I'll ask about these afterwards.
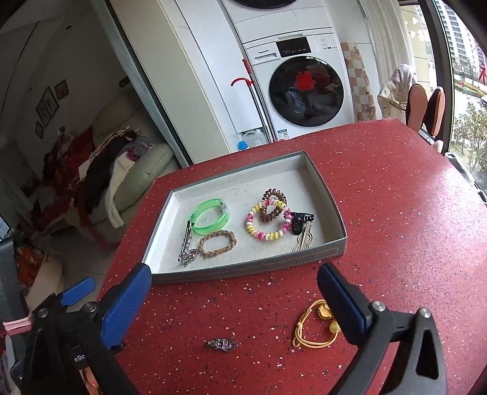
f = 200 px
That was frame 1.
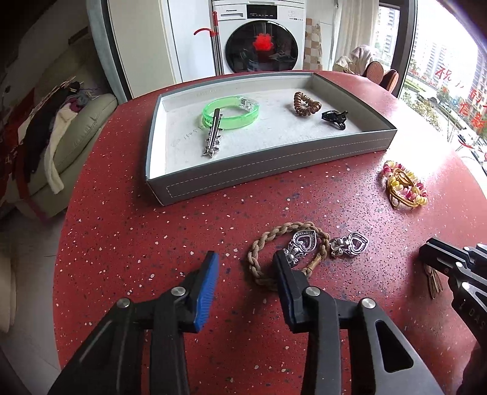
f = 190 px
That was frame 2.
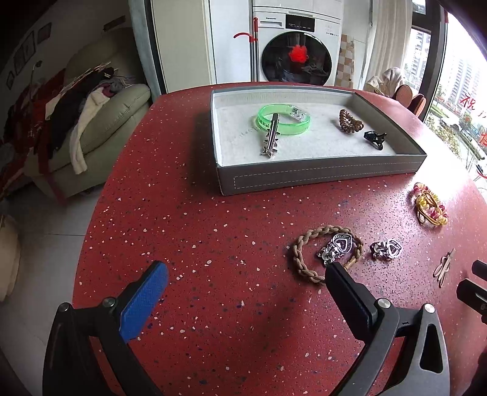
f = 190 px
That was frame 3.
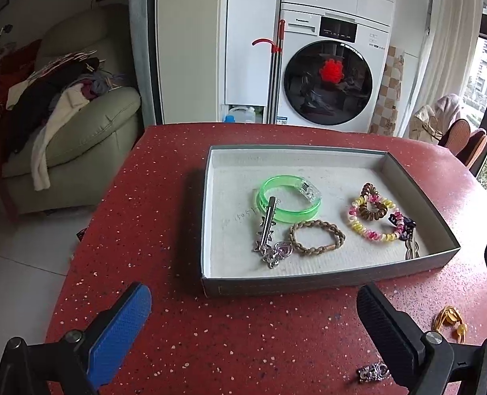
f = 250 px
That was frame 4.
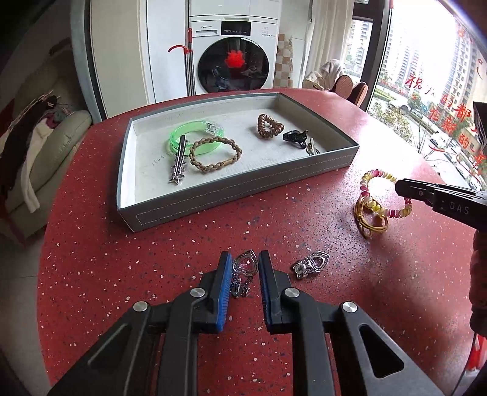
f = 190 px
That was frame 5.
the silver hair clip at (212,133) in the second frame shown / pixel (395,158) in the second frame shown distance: 9 inches.
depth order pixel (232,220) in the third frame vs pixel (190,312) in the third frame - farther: Pixel (232,220) in the third frame.
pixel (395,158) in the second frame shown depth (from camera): 7 inches.
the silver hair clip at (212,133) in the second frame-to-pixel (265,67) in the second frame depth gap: 32 inches.
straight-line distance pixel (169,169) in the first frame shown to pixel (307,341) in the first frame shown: 46 inches.
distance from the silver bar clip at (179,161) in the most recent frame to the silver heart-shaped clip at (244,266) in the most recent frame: 5 inches.
